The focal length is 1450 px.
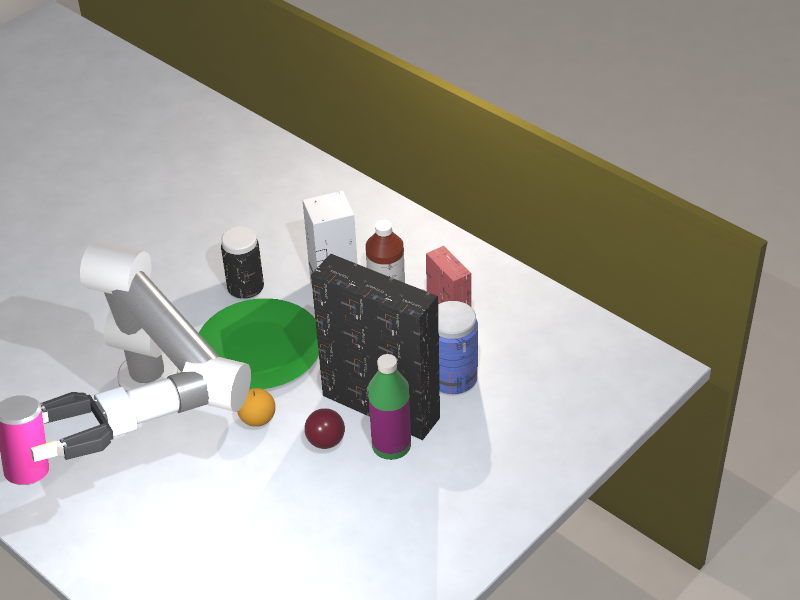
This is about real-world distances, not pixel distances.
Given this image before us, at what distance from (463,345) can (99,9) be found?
5.085 ft

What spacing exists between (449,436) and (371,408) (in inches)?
6.61

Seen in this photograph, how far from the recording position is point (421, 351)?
2260mm

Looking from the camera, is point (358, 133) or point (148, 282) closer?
point (148, 282)

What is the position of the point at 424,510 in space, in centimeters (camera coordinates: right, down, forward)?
(3.9, 33.3, 229.9)

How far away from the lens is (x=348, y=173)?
2.914 m

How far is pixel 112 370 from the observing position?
8.333 ft

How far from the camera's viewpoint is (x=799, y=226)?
3.764 m

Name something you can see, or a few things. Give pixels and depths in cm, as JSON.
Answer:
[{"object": "jar", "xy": [457, 347], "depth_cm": 238.9}, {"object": "ball", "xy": [324, 428], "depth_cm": 235.1}]

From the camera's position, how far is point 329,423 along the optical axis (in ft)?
7.723

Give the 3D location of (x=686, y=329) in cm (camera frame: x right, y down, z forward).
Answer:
(51.7, 5.3, 262.2)

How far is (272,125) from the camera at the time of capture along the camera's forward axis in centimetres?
303.7

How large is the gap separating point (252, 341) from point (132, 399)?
42.9 cm

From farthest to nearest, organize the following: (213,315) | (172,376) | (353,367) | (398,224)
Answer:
(398,224) → (213,315) → (353,367) → (172,376)

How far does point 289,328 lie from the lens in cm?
259.5

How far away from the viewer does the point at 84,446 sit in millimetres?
2111

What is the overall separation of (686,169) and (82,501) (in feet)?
7.127

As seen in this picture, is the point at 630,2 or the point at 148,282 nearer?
the point at 148,282
